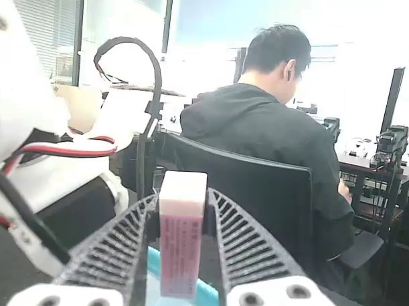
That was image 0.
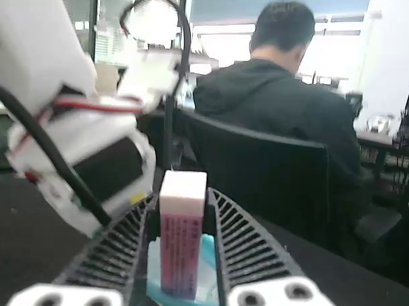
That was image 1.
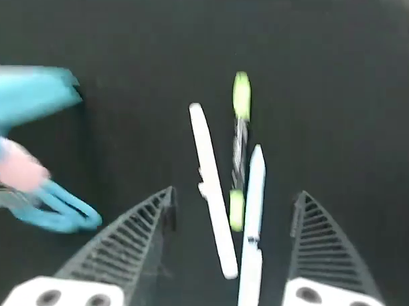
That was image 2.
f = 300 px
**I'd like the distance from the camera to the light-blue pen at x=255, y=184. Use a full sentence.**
From the viewpoint of this photo, the light-blue pen at x=255, y=184 is 24 cm away.

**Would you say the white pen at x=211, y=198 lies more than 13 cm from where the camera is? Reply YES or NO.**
YES

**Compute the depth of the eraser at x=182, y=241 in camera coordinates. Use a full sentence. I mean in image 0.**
The range from the camera to the eraser at x=182, y=241 is 13 cm.

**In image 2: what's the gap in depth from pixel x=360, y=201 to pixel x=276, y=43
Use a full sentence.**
From the camera, pixel x=276, y=43 is more distant than pixel x=360, y=201 by 5 cm.

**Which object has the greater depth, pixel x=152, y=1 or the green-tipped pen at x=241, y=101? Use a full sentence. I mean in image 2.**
Of pixel x=152, y=1 and the green-tipped pen at x=241, y=101, the more remote from the camera is pixel x=152, y=1.

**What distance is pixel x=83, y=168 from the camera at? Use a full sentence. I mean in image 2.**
Pixel x=83, y=168 sits 25 cm from the camera.

